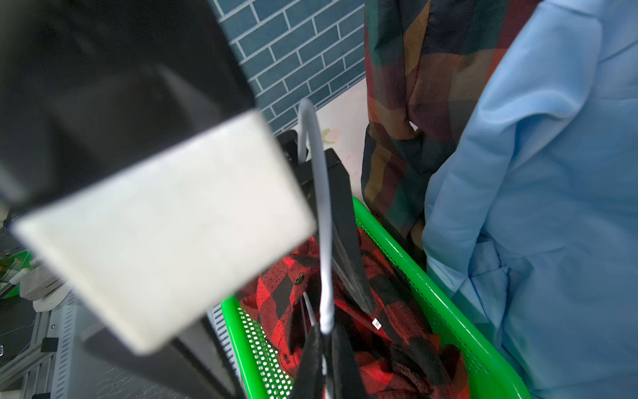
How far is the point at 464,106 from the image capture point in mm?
263

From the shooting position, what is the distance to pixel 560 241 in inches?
9.18

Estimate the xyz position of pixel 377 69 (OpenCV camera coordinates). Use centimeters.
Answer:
(6.2, -14.0, 24.6)

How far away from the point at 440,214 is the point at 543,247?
5.54 inches

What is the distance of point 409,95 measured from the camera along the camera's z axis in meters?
0.26

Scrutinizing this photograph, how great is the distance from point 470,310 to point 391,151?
242mm

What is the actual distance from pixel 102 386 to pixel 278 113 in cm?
69.7

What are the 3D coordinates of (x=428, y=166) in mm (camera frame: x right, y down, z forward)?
(144, -50, 303)

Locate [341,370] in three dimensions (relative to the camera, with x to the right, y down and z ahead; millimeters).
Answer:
(6, 47, 69)

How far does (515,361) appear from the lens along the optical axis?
0.27 m

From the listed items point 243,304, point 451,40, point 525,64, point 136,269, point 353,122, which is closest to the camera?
point 136,269

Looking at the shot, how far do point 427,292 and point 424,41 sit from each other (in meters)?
0.26

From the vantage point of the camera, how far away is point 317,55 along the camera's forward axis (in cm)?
60.4

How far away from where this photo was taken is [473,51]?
23.0cm

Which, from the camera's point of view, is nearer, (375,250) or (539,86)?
(539,86)

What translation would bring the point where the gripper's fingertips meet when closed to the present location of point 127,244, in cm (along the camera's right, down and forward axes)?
(-3.7, -4.4, -5.3)

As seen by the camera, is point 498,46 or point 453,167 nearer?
point 453,167

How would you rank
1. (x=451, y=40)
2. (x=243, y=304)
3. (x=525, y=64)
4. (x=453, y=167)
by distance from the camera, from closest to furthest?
(x=525, y=64), (x=453, y=167), (x=451, y=40), (x=243, y=304)

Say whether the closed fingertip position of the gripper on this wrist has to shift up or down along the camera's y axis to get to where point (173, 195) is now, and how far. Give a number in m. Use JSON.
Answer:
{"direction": "up", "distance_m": 0.053}

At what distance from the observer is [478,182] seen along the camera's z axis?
15.7 centimetres

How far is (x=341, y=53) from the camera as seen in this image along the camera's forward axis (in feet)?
2.08

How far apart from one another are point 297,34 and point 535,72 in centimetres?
57.7

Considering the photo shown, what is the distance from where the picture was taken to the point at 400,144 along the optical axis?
1.013ft

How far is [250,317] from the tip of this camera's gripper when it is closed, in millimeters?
285

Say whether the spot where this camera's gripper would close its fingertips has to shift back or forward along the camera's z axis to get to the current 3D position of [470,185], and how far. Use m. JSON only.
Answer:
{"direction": "forward", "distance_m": 0.067}

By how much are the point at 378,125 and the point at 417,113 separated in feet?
0.26

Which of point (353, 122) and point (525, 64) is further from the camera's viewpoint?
point (353, 122)
